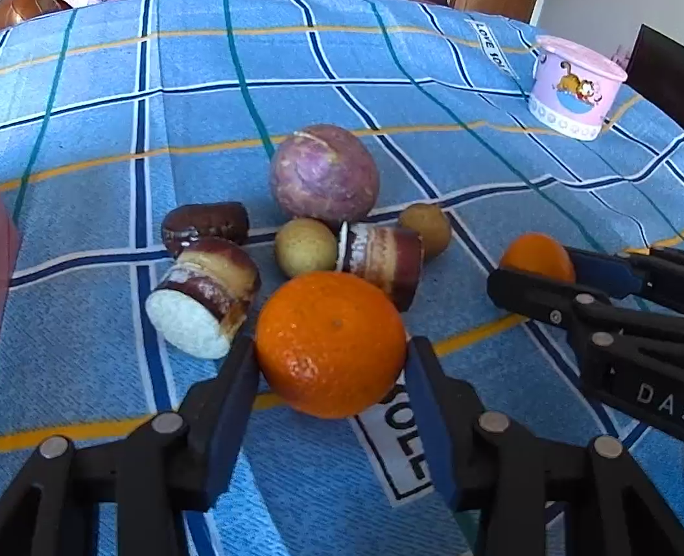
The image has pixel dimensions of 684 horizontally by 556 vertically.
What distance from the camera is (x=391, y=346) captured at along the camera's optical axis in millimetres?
112

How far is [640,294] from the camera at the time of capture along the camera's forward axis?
14.4cm

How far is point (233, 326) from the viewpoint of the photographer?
0.416ft

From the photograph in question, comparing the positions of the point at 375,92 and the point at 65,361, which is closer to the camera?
the point at 65,361

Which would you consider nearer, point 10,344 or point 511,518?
point 511,518

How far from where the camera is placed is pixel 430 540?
0.336 ft

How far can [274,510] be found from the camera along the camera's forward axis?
0.335ft

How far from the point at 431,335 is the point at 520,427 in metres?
0.08

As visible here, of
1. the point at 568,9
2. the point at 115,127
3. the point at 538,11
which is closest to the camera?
the point at 115,127

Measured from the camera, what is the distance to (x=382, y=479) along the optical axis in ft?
0.38

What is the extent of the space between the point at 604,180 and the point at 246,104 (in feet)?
0.99

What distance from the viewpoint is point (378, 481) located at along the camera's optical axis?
115 millimetres

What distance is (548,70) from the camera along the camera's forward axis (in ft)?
1.02

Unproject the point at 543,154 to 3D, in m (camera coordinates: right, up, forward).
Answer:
(0.170, 0.100, 0.289)

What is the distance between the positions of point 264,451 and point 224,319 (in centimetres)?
4.4

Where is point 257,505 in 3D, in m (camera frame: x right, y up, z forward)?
(-0.025, -0.068, 0.102)

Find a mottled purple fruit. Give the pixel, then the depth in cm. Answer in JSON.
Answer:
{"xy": [325, 174], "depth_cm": 15.4}

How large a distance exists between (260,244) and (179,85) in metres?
0.17
